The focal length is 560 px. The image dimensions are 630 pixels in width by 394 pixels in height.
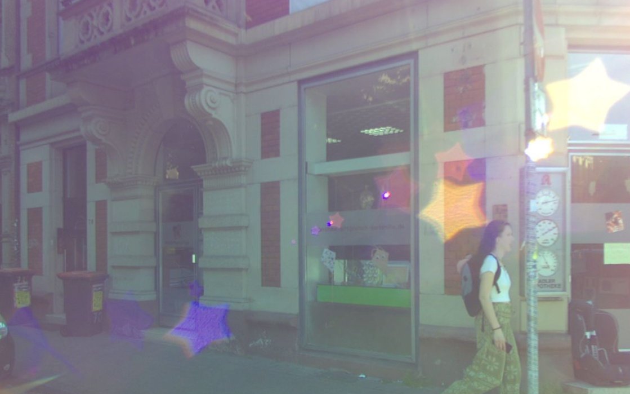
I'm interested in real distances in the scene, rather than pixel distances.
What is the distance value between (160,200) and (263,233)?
2451mm

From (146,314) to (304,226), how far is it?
3389mm

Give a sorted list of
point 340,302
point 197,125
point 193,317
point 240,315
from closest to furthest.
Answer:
point 340,302, point 240,315, point 193,317, point 197,125

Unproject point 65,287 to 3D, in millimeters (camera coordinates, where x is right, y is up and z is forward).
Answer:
(-4083, -1430, 8768)

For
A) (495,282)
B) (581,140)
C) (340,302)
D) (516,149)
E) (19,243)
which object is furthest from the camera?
(19,243)

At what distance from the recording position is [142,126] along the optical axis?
889cm

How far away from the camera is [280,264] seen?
7.18 m

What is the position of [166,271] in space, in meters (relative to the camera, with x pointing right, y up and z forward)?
(-2.55, -1.23, 9.35)

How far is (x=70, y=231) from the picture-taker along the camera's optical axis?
10676 millimetres

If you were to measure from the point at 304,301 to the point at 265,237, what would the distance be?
3.32ft

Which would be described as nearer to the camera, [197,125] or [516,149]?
[516,149]

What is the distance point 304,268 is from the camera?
22.9 feet

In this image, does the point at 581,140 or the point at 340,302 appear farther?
the point at 340,302

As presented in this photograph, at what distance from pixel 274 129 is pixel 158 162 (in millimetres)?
2855

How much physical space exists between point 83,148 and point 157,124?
2745mm

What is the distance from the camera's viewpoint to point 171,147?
36.0 feet

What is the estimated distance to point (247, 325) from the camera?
7309mm

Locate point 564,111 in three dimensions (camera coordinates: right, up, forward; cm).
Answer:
(236, 77, 568)

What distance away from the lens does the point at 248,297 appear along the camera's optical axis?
7474 mm

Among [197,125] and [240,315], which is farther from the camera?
[197,125]

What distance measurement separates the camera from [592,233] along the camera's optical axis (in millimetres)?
5935

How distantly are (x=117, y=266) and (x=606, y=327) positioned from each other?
6977mm

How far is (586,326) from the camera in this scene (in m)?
5.54
